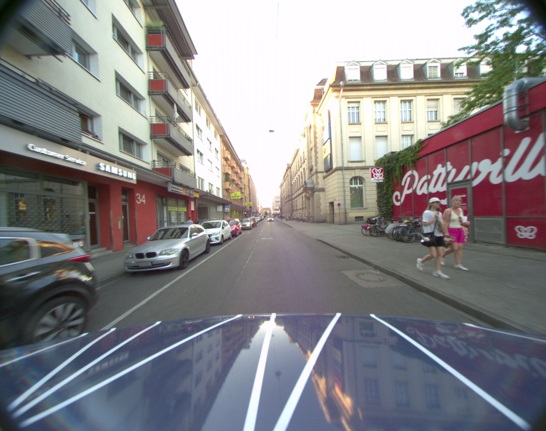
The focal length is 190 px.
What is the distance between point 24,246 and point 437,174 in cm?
1306

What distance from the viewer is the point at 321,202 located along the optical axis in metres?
29.7

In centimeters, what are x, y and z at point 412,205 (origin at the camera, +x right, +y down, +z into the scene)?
(784, -66, 1086)

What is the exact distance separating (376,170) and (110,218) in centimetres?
1533

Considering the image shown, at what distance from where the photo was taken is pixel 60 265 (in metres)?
2.61

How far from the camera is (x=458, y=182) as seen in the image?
26.9ft

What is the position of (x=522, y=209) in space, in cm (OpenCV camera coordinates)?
(795, -26, 614)

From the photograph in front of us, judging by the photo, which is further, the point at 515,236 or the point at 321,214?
the point at 321,214

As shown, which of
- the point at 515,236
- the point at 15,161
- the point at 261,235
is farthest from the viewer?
the point at 261,235

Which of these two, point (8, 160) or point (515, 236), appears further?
point (515, 236)

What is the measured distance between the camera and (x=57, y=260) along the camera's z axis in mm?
2587

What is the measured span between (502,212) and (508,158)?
182 centimetres

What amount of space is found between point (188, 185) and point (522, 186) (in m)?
16.6

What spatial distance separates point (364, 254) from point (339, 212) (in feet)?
57.8

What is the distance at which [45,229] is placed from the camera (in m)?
23.2

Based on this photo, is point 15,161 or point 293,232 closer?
point 15,161

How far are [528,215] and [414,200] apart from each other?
4.70m

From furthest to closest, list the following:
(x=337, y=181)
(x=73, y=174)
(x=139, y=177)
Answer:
(x=337, y=181) > (x=139, y=177) > (x=73, y=174)

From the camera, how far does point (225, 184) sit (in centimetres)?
3347

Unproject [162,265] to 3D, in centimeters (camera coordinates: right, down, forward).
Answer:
(-318, 136, 548)

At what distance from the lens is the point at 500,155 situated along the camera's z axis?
21.8ft

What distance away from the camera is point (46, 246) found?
2642 mm

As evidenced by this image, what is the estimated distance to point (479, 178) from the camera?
24.1 feet
